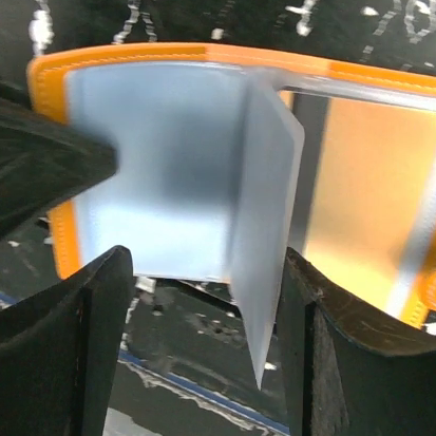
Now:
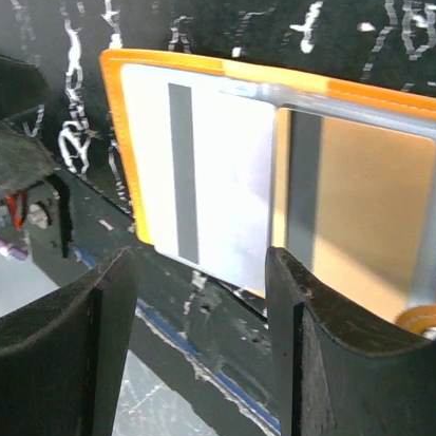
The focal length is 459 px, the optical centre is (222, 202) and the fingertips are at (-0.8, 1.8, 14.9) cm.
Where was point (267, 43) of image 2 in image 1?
[257, 25]
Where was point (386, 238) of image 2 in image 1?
[383, 209]
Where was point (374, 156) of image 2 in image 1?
[378, 133]
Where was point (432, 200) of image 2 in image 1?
[431, 167]
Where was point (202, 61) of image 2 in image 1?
[181, 44]
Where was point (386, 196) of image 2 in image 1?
[387, 169]
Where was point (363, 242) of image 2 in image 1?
[359, 216]
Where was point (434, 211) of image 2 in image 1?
[432, 177]
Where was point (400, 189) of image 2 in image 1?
[401, 161]
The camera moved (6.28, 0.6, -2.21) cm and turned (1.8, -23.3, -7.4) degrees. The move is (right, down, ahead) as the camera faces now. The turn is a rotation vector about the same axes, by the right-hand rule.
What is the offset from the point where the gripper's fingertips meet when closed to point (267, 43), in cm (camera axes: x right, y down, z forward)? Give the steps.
Same point in image 1: (257, 25)
Lens distortion: small
Corrected for the turn = (257, 25) rotated by (-1.8, 23.3, 7.4) degrees = (486, 39)
Parallax in x = 486 − 267 = 219 px
Pixels from centre = 486 − 222 = 264 px
Depth = (focal length × move right − pixels from centre × move ahead) ÷ parallax = (459 × 6.28 − 264 × (-2.21)) ÷ 219 = (2882.52 − (-583.44)) ÷ 219 = 3465.96 ÷ 219 = 15.8 cm
Right of the camera = (x − centre x) × depth ÷ focal length = (267 − 222) × 15.8 ÷ 459 = 1.5 cm
Down from the camera = (y − centre y) × depth ÷ focal length = (43 − 202) × 15.8 ÷ 459 = -5.5 cm
From the fingertips = (right, down, depth) − fingertips = (1.5, -5.5, 15.8) − (-0.8, 1.8, 14.9) = (2.3, -7.3, 0.9) cm
Between the fingers? no
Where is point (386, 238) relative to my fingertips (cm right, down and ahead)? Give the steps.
Same point in image 1: (383, 209)
Lens distortion: small
Corrected for the turn = (383, 209) rotated by (-1.8, 23.3, 7.4) degrees = (640, 269)
Parallax in x = 640 − 386 = 254 px
Pixels from centre = 640 − 222 = 418 px
Depth = (focal length × move right − pixels from centre × move ahead) ÷ parallax = (459 × 6.28 − 418 × (-2.21)) ÷ 254 = (2882.52 − (-923.78)) ÷ 254 = 3806.3 ÷ 254 = 15.0 cm
Right of the camera = (x − centre x) × depth ÷ focal length = (386 − 222) × 15.0 ÷ 459 = 5.4 cm
Down from the camera = (y − centre y) × depth ÷ focal length = (238 − 202) × 15.0 ÷ 459 = 1.2 cm
From the fingertips = (right, down, depth) − fingertips = (5.4, 1.2, 15.0) − (-0.8, 1.8, 14.9) = (6.2, -0.6, 0.1) cm
Between the fingers? no
